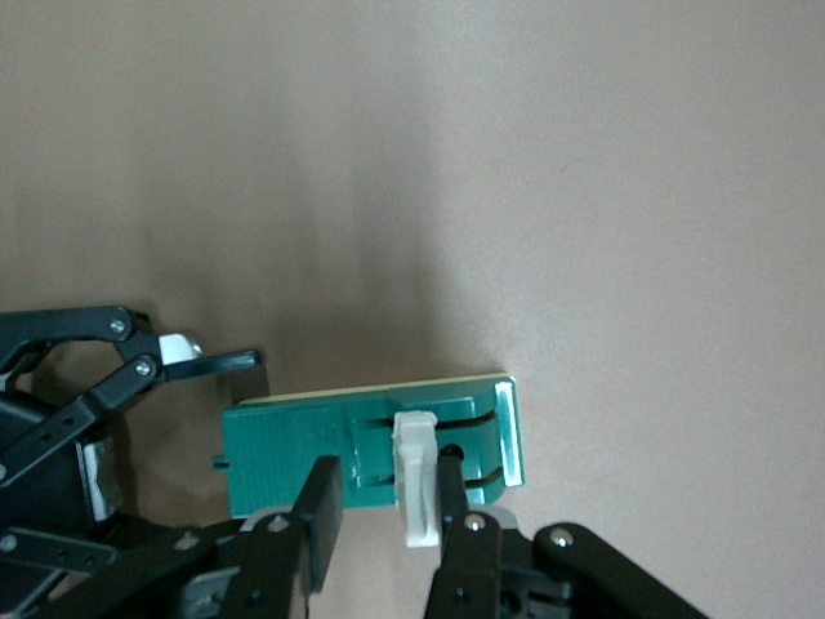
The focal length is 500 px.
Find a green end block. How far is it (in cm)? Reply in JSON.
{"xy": [276, 435], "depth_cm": 19.5}
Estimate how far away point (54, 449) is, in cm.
18.5
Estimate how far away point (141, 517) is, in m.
0.21
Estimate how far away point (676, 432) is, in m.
0.22
